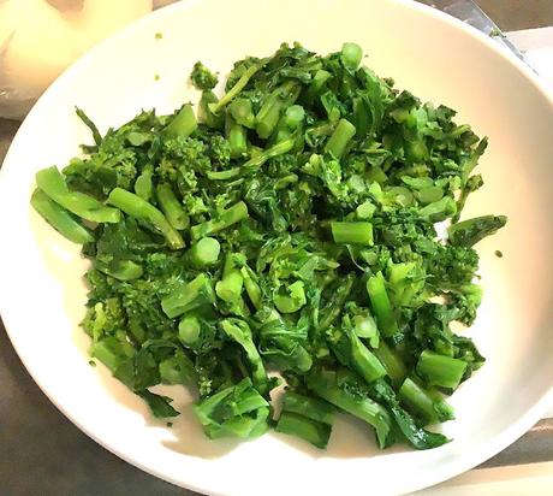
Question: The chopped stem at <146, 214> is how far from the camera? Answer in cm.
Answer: Around 55.0 cm

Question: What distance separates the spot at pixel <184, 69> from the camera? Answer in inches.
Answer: Around 24.1 in

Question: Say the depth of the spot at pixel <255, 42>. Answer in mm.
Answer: Around 617 mm

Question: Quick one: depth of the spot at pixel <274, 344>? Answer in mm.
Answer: Around 523 mm

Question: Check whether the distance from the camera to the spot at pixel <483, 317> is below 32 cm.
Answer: No

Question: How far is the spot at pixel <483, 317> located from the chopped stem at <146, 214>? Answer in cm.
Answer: Around 15.9 cm

